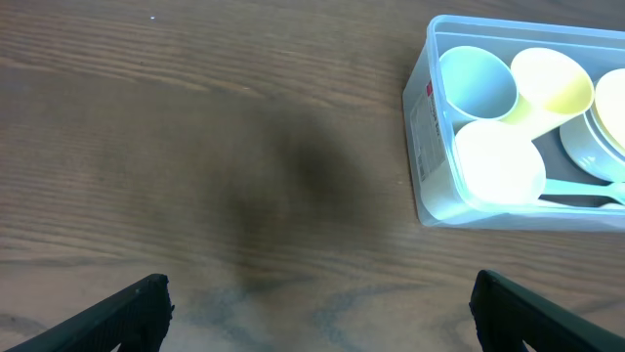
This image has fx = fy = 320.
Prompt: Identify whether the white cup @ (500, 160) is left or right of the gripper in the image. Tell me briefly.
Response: In the photo, the white cup @ (500, 160) is found to the right of the gripper.

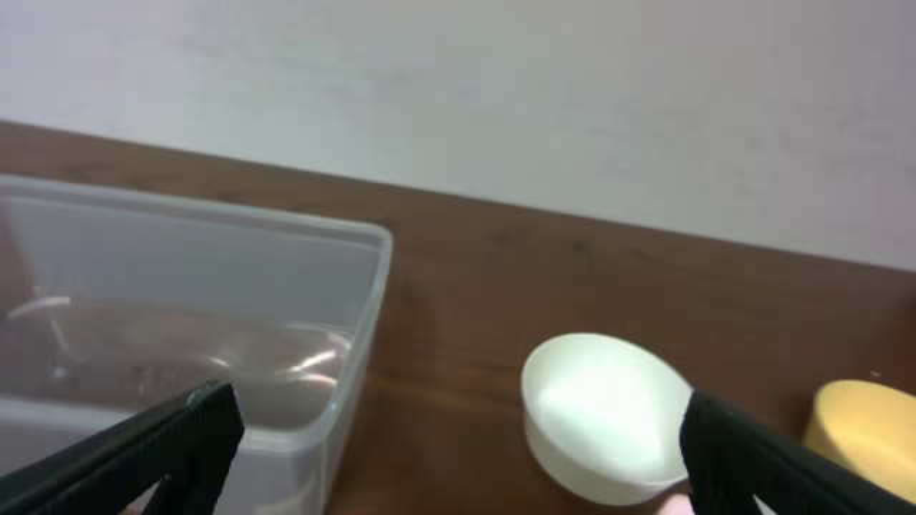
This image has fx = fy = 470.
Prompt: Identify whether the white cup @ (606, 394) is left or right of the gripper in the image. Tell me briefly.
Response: In the photo, the white cup @ (606, 394) is found to the right of the gripper.

